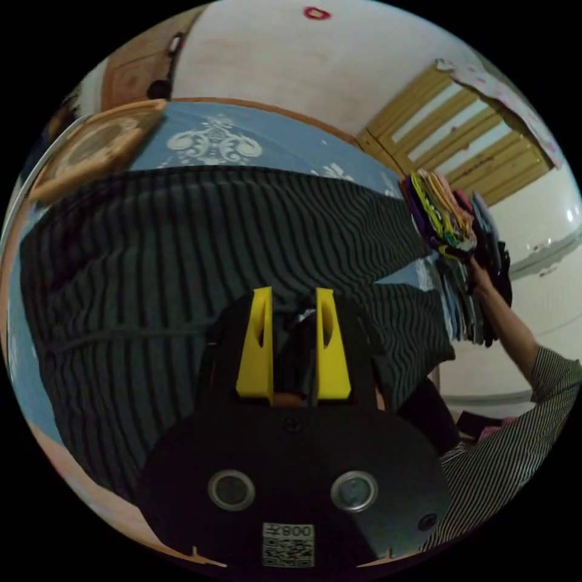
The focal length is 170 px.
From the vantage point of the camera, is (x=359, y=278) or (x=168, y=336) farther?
(x=359, y=278)

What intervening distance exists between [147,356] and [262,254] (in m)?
0.231

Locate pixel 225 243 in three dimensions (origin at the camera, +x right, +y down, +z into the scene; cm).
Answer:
(-11.0, -8.7, 25.7)

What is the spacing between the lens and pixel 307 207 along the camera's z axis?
335 millimetres

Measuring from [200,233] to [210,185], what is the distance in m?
0.102

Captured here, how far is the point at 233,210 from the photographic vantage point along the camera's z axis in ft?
0.865

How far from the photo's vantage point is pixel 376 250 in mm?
429

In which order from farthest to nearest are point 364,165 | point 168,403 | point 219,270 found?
point 364,165 → point 219,270 → point 168,403

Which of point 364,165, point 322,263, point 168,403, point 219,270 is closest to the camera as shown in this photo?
point 168,403

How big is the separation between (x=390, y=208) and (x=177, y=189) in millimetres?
704

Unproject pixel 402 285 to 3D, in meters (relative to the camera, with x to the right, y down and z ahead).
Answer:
(0.319, -0.034, 0.434)

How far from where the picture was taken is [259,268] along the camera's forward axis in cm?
27.4

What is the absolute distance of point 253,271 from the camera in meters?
0.266

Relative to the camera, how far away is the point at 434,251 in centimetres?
72.6

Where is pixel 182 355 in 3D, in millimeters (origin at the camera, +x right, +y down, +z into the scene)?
(-137, 73, 179)

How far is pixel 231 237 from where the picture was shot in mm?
264

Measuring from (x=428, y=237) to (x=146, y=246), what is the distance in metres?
1.026

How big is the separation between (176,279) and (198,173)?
0.221 metres

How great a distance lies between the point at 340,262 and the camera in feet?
1.167

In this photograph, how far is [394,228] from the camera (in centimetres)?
53.0

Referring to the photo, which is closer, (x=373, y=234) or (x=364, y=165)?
(x=373, y=234)

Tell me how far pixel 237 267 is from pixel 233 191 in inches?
5.68

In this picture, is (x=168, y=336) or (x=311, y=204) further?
(x=311, y=204)
